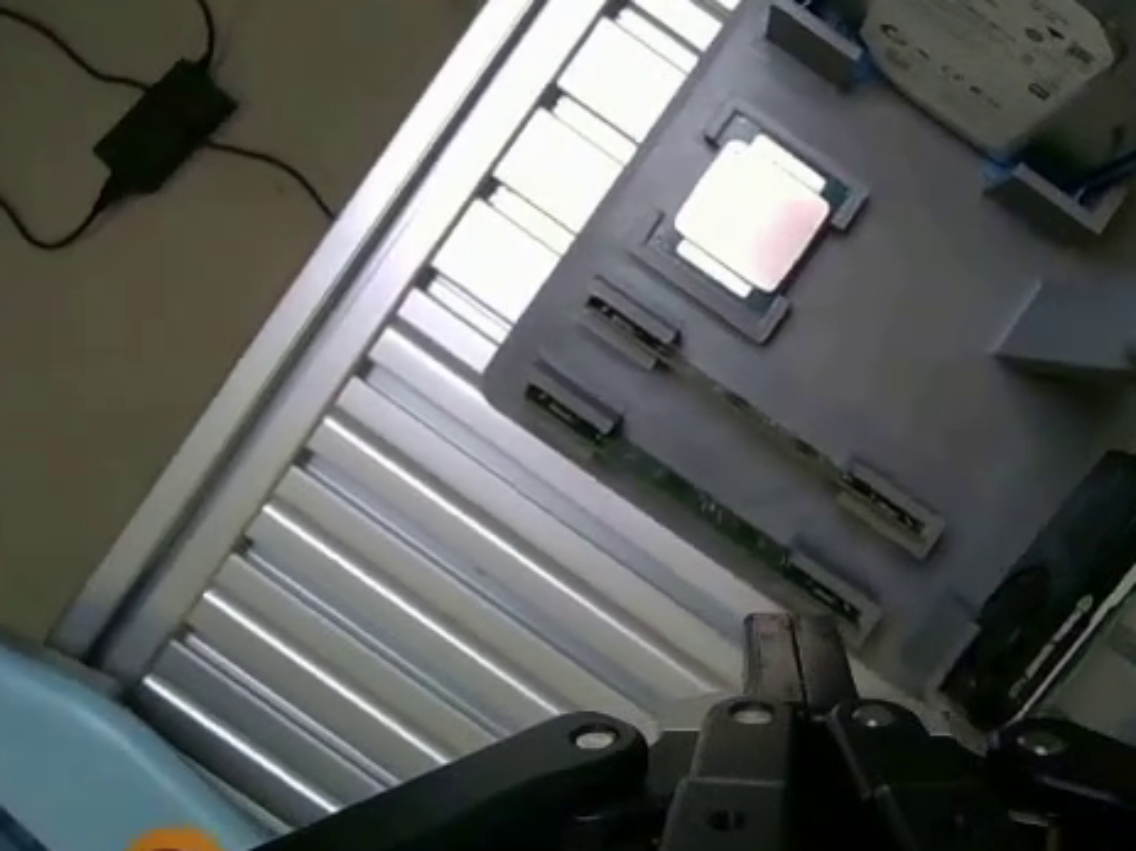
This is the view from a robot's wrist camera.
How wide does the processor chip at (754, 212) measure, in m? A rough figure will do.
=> Approximately 0.04 metres
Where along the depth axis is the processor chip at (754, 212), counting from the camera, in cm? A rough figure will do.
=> Approximately 33 centimetres
